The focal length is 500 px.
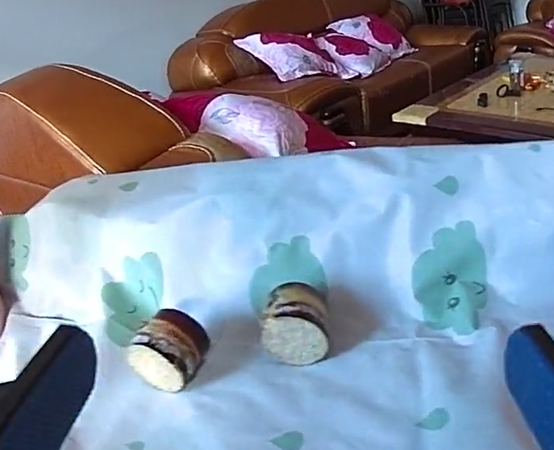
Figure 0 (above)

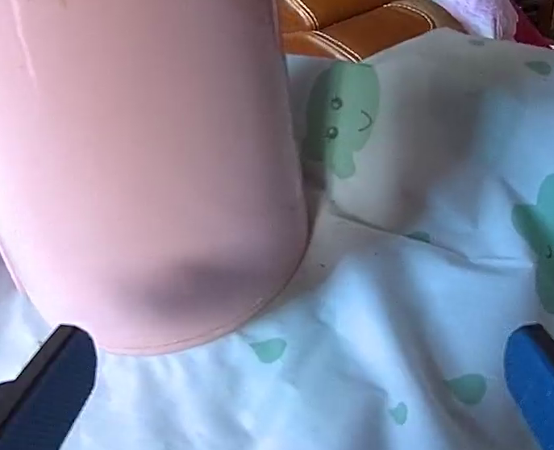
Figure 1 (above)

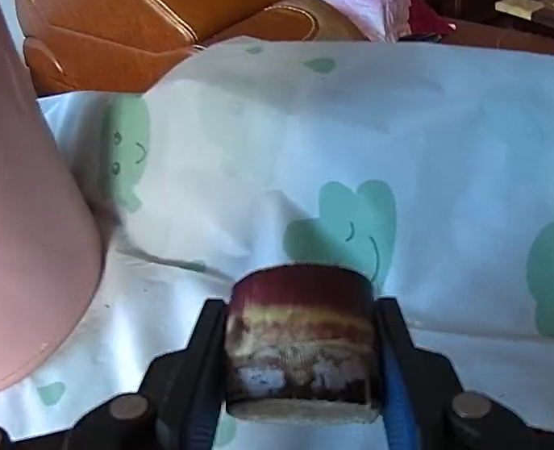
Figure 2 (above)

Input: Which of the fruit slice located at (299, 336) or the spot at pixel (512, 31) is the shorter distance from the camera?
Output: fruit slice located at (299, 336)
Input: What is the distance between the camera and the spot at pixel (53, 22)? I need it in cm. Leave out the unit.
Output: 129.8
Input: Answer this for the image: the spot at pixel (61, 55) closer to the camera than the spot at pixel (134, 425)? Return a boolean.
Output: False
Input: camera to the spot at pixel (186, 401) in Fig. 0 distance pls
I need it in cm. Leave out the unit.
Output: 23.3
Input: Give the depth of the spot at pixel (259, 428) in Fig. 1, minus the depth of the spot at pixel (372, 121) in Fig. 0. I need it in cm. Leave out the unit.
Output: -216.0
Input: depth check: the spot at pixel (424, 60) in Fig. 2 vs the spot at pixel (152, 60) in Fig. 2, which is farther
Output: spot at pixel (152, 60) in Fig. 2
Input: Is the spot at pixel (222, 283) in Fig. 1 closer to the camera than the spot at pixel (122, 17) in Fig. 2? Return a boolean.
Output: True
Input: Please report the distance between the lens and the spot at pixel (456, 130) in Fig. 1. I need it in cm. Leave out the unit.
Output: 20.5
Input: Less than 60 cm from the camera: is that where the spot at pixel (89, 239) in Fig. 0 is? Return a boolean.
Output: True
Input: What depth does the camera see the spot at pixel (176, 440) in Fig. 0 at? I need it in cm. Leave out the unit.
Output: 21.0
